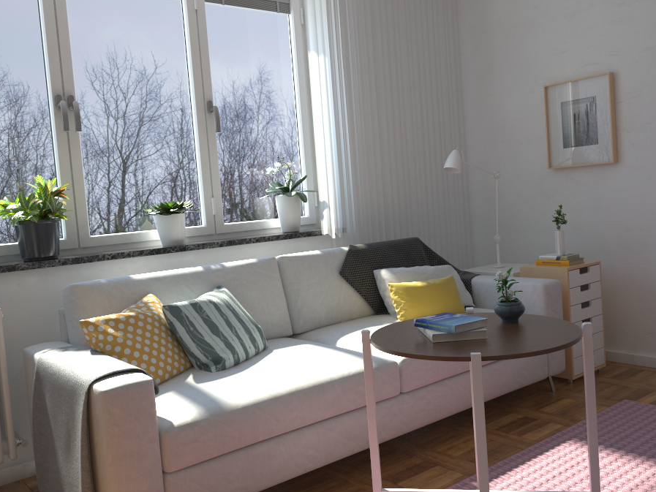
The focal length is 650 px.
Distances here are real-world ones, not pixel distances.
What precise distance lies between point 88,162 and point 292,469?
187 centimetres

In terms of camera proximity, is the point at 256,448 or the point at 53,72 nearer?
the point at 256,448

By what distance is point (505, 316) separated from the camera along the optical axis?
2.04 metres

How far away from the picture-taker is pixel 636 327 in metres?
3.83

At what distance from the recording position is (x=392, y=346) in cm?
185

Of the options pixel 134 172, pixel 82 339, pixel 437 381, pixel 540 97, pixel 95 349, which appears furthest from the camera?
pixel 540 97

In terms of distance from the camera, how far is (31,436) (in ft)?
9.36

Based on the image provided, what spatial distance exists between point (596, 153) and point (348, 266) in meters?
1.67

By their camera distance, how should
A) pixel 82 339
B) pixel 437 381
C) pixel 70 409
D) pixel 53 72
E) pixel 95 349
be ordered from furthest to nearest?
pixel 53 72 > pixel 437 381 > pixel 82 339 > pixel 95 349 > pixel 70 409

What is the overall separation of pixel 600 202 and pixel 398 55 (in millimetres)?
1546

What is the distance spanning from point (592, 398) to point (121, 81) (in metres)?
2.68

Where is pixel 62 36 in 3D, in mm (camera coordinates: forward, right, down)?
(3131, -1287, -1017)

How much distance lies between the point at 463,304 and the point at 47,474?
2.07 metres

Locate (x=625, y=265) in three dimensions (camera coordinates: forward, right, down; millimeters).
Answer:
(3842, 1758, 112)

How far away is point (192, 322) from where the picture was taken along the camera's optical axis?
8.50ft

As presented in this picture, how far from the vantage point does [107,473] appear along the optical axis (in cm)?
195

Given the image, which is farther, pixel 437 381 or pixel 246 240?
pixel 246 240

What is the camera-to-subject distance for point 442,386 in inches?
111

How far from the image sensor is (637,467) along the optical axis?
2.46 m

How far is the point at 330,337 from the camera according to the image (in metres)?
3.12

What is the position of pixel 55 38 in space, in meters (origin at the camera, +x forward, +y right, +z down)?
(3.11, -1.31, -1.00)

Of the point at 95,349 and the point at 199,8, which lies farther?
the point at 199,8

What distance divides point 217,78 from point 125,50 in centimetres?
54
